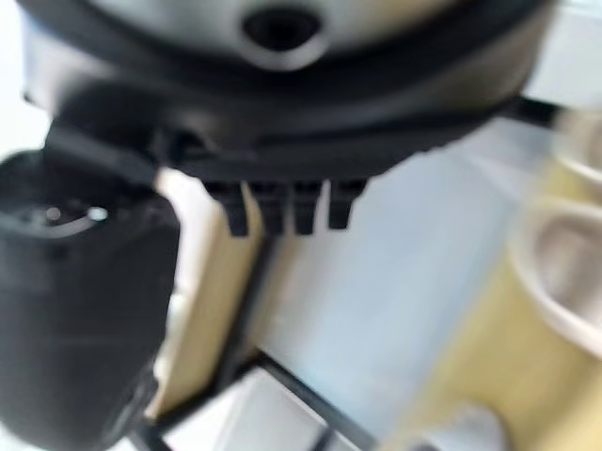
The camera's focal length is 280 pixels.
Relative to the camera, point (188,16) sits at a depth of 42 millimeters.
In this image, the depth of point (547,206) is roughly 259 millimeters.
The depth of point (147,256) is 79 millimeters.
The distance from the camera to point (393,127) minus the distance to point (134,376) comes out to -35 millimeters.
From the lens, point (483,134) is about 383 millimeters away.
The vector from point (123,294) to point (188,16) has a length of 68 millimeters.
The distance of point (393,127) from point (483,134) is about 417 millimeters.
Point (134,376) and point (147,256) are 43 millimeters apart.
